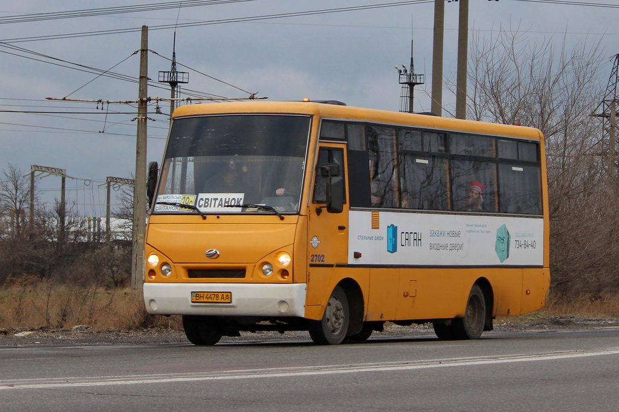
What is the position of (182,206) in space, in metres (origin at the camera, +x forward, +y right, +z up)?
(13.52, -1.66, 0.00)

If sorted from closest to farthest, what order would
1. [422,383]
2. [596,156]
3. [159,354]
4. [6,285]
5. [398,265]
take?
[422,383]
[159,354]
[398,265]
[6,285]
[596,156]

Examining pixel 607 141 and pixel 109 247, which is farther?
pixel 109 247

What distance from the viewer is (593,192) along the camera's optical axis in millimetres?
31203

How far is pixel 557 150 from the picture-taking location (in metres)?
31.3

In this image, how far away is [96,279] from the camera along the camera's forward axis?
47188 mm

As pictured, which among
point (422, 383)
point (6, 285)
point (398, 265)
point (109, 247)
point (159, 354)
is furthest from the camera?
point (109, 247)

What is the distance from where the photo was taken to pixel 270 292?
12.7m

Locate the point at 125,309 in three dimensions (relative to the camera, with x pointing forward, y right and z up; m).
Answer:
(20.67, -3.68, -2.07)

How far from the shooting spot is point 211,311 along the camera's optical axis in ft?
42.6

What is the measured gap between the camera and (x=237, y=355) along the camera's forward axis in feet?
37.9

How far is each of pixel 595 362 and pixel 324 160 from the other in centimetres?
458

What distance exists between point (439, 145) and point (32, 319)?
8915 millimetres

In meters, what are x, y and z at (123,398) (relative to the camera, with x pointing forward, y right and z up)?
(7.50, -1.35, -1.40)

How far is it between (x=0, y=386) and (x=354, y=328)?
22.3 ft

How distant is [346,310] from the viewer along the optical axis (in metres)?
13.9

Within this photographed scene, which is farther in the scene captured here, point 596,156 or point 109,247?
point 109,247

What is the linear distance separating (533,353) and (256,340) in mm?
7442

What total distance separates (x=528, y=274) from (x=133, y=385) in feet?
34.7

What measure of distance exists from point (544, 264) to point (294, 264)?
6739mm

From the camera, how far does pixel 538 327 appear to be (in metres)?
23.7

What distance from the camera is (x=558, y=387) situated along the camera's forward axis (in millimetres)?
8586

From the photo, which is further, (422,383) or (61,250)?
(61,250)
